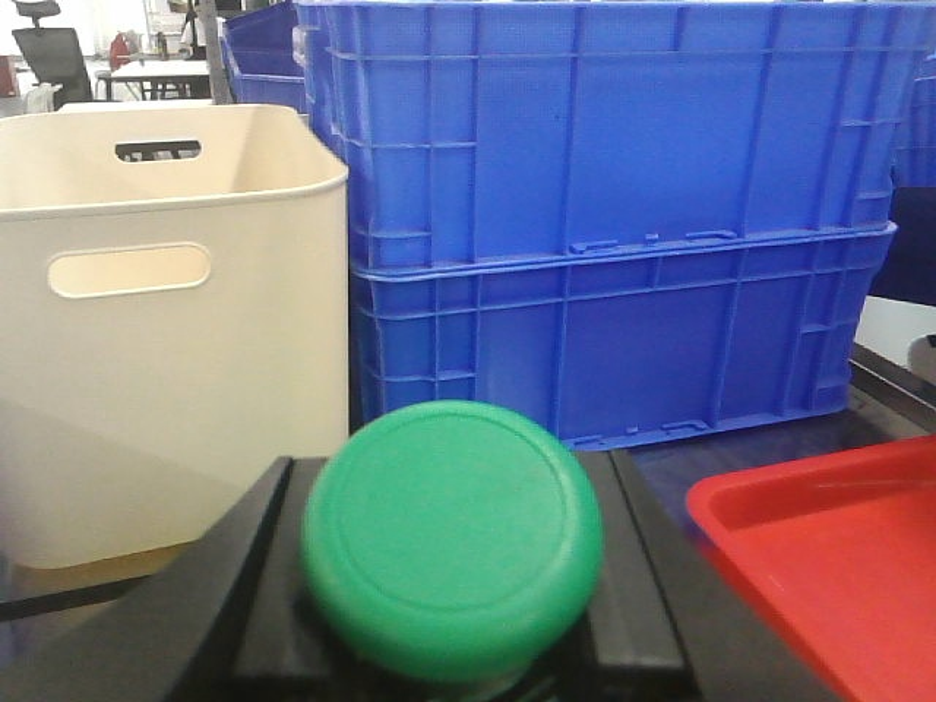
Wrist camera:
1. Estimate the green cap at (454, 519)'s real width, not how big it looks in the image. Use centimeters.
Approximately 3.5 centimeters
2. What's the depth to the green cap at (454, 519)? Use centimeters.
Approximately 8.7 centimeters
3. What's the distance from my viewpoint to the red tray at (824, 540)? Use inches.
Approximately 18.6 inches
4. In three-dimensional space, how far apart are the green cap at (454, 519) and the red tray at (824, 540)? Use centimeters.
Approximately 47.1 centimeters
